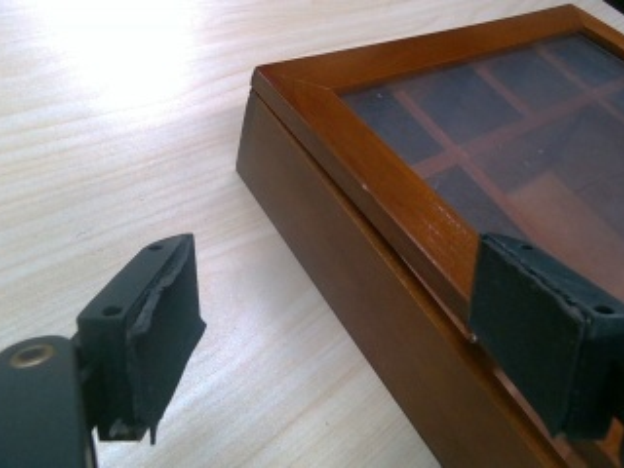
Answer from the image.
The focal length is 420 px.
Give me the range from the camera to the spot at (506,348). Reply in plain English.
That's 8 centimetres.
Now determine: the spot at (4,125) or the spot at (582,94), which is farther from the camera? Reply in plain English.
The spot at (582,94) is the farther one.
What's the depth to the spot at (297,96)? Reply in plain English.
Around 17 centimetres.
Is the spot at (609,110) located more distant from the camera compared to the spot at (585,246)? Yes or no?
yes
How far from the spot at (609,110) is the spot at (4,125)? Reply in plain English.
Roughly 32 centimetres in a straight line.
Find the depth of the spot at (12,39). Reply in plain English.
About 22 centimetres from the camera.
